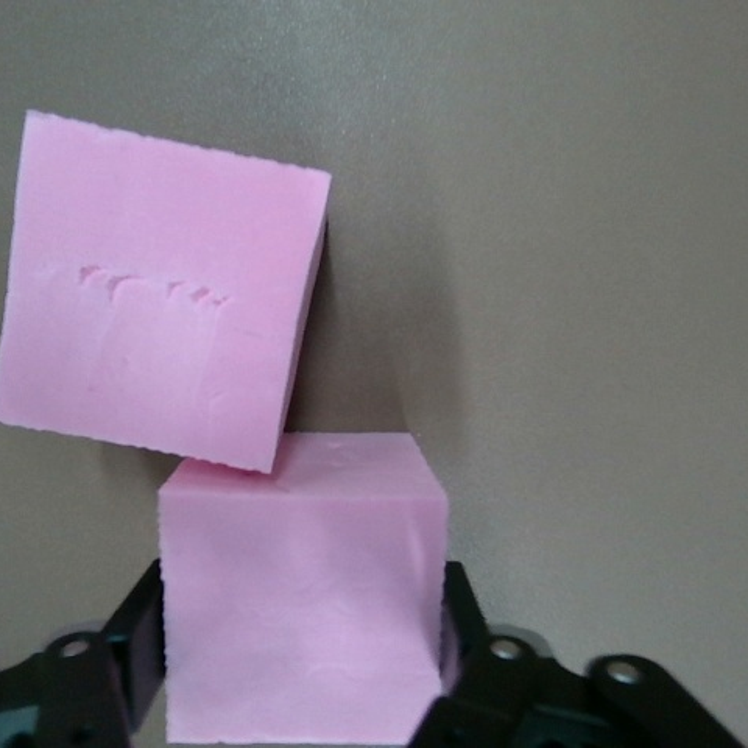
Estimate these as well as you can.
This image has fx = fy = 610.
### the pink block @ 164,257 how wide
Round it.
6 cm

